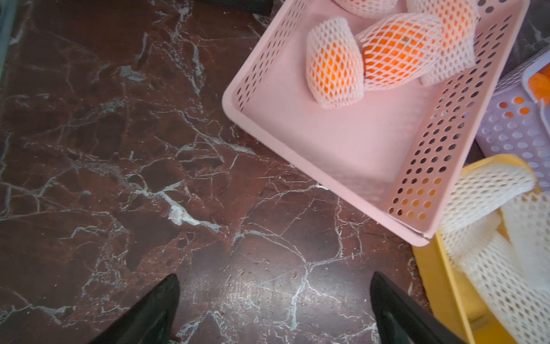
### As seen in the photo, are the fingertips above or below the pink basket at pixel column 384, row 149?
below

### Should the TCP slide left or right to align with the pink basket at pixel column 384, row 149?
right

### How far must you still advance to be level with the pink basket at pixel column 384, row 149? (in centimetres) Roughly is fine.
21

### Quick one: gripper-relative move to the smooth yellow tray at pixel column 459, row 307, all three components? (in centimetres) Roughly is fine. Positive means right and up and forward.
[+21, -14, +7]

